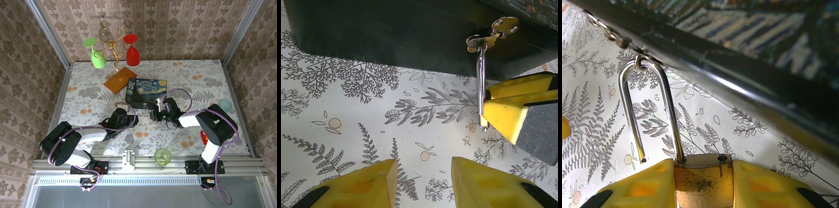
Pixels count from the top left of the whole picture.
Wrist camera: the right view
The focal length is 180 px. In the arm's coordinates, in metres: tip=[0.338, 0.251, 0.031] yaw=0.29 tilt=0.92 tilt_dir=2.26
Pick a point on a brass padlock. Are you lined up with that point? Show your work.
Brass padlock: at (703, 183)
Going straight down, the gripper lands at: (703, 169)
Offset right in the picture ≈ 0.003 m
Offset up in the picture ≈ -0.006 m
Picture right, in the arm's axes = (cos(yaw), sin(yaw)) = (cos(0.29), sin(0.29)) = (0.958, 0.286)
Picture up, in the arm's axes = (-sin(yaw), cos(yaw)) = (-0.286, 0.958)
Move = offset right · picture right + offset up · picture up = 0.003 · (0.958, 0.286) + (-0.006) · (-0.286, 0.958) = (0.005, -0.005) m
New position = tip + move = (0.338, 0.251) + (0.005, -0.005) = (0.343, 0.246) m
Distance to move = √(0.005² + (-0.005)²) = 0.007 m
Lined up (within 0.02 m)? 0.007 < 0.02, so yes
